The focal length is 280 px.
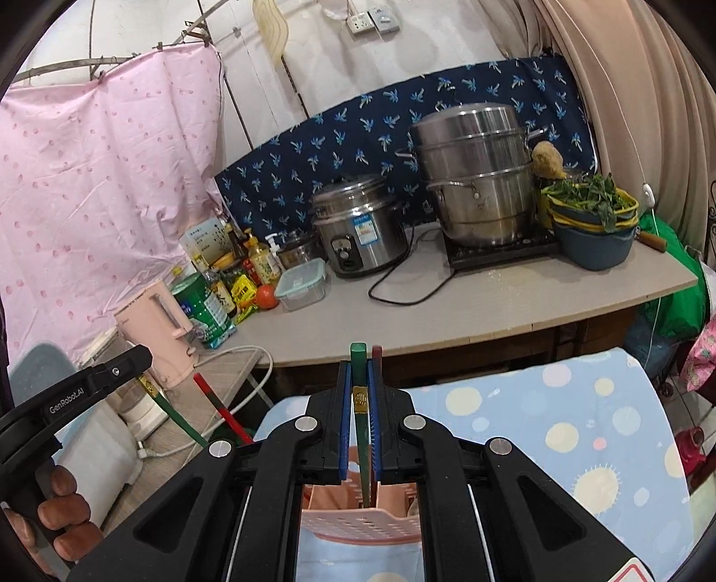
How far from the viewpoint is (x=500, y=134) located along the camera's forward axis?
0.430m

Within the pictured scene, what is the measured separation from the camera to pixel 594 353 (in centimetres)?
52.1

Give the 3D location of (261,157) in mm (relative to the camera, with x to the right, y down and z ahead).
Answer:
(-379, -549, 914)

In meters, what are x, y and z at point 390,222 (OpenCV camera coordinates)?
(0.083, -0.214, 0.733)

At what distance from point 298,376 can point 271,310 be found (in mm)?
227

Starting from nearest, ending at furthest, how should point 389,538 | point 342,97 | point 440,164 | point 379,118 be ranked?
1. point 389,538
2. point 440,164
3. point 379,118
4. point 342,97

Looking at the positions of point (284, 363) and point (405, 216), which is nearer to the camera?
point (284, 363)

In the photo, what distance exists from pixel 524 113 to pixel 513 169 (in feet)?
1.465

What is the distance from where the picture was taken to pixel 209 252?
3.144ft

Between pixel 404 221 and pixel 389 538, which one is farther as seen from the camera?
pixel 404 221

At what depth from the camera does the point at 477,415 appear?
13.42 inches

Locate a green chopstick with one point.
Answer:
[360,430]

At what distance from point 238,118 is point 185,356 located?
3.242ft

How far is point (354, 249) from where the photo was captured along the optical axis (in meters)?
0.722

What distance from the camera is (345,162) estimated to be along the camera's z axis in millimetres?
879

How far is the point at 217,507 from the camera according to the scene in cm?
4.0

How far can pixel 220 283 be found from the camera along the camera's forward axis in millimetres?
853

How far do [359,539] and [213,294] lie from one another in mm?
724
